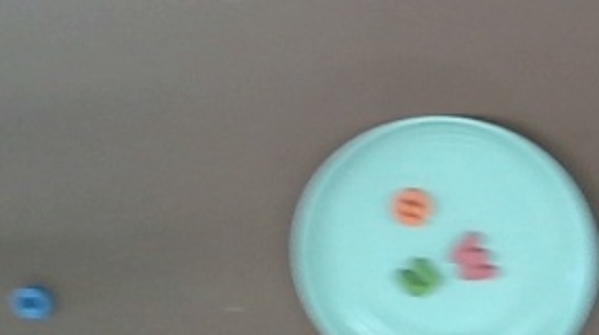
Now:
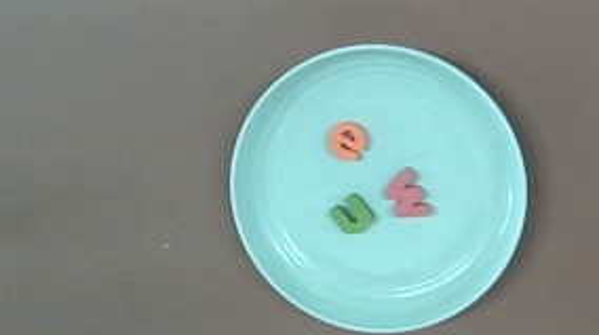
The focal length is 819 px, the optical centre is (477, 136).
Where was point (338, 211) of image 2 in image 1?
[404, 275]
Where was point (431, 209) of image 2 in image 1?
[497, 271]
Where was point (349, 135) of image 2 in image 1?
[411, 201]
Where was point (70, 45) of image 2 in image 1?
[130, 119]
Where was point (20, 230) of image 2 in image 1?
[92, 297]
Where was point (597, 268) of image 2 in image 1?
out of view
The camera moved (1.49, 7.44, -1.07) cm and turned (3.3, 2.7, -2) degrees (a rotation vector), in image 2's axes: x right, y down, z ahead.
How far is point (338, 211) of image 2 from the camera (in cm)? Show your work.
Match in image 1: (404, 275)
Lens distortion: small
Without the rotation = (404, 275) rotated by (-3.3, -2.7, 2) degrees = (358, 322)
Parallax in y = 322 - 211 = 111 px
Pixels from centre = 322 - 136 = 186 px
Depth = (focal length · move down - pixels from centre · move ahead) / parallax = (819 · 7.44 - 186 · (-1.07)) / 111 = (6093.36 - (-199.02)) / 111 = 6292.38 / 111 = 56.7 cm
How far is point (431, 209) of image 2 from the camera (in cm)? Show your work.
Match in image 1: (497, 271)
Lens distortion: small
Without the rotation = (497, 271) rotated by (-3.3, -2.7, 2) degrees = (453, 320)
Parallax in y = 320 - 209 = 111 px
Pixels from centre = 320 - 136 = 184 px
Depth = (focal length · move down - pixels from centre · move ahead) / parallax = (819 · 7.44 - 184 · (-1.07)) / 111 = (6093.36 - (-196.88)) / 111 = 6290.24 / 111 = 56.7 cm
